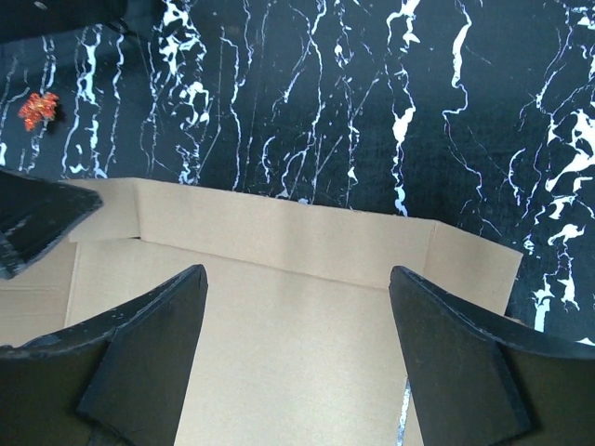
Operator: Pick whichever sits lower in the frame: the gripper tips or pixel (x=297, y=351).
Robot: pixel (x=297, y=351)
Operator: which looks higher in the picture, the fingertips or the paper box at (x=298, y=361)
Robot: the fingertips
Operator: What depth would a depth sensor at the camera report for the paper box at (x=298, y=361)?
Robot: approx. 0.289 metres
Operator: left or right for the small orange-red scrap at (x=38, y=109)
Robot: left
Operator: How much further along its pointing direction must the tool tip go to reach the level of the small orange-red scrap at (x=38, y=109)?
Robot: approx. 0.259 metres
